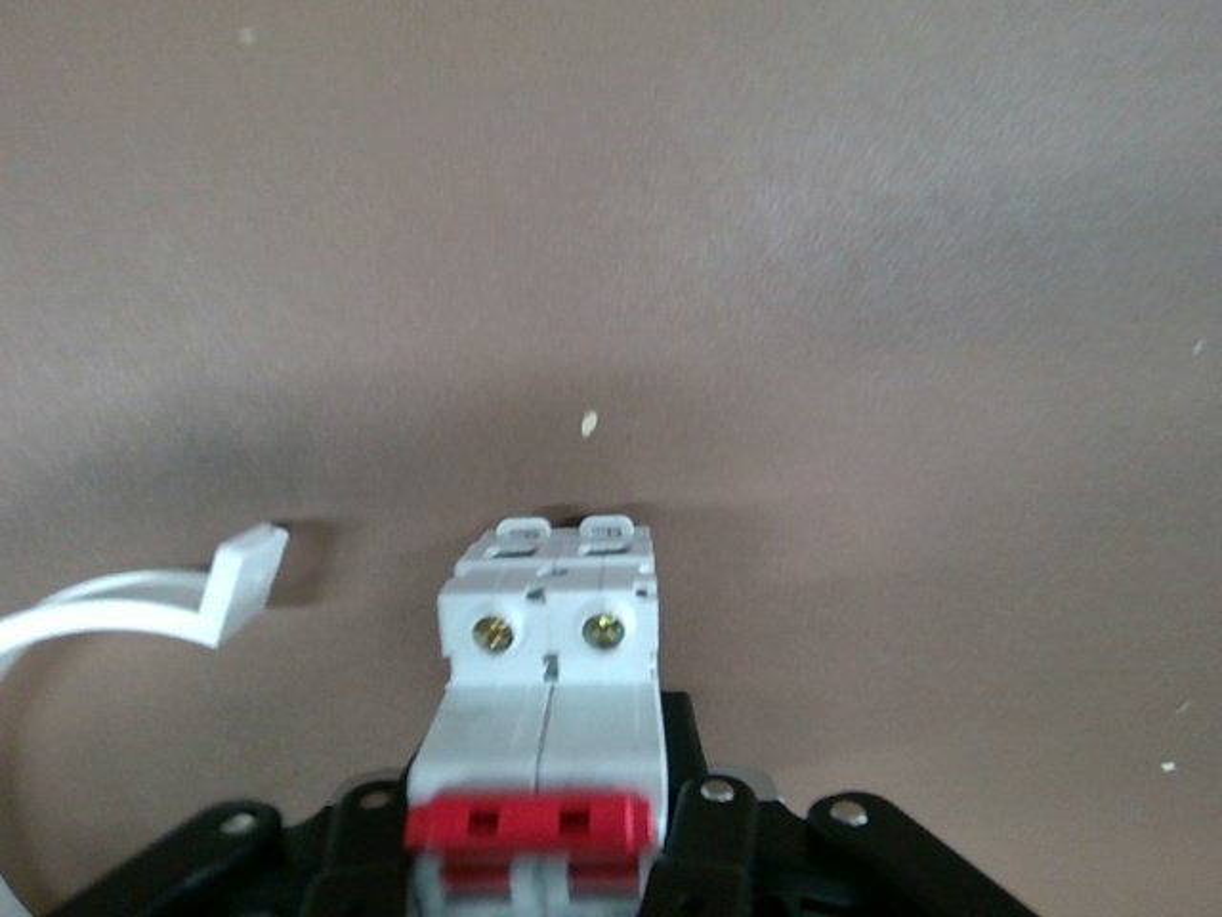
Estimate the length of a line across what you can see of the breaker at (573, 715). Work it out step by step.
True size ≈ 3.6 cm
Edges: (436, 715), (663, 715)
Apparent size = 663 - 436 = 227 px
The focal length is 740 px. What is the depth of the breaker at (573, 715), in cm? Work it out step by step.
Depth = focal length × true size / apparent size = 740 × 3.6 / 227 = 11.7 cm
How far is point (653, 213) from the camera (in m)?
0.152
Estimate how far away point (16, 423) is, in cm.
16.2
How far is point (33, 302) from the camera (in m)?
0.157
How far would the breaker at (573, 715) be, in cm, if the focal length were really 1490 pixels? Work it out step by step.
Depth = focal length × true size / apparent size = 1490 × 3.6 / 227 = 23.6 cm
